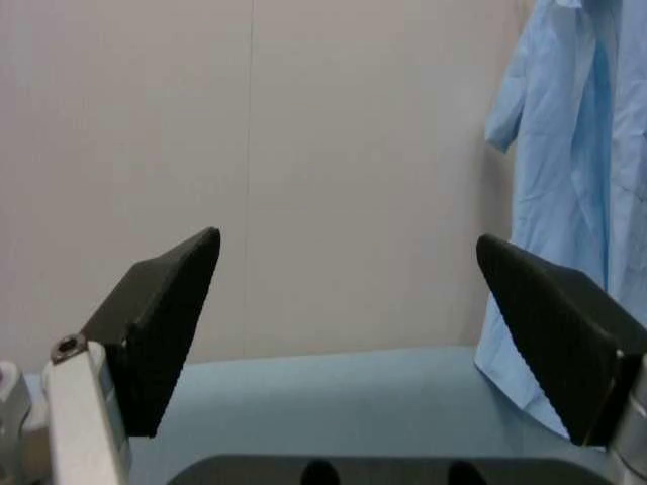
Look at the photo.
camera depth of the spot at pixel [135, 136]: 61.2 cm
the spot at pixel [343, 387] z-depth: 61.5 cm
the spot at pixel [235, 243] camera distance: 67.8 cm
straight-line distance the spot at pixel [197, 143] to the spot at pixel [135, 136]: 10.9 cm
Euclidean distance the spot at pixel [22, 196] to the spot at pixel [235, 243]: 35.6 cm
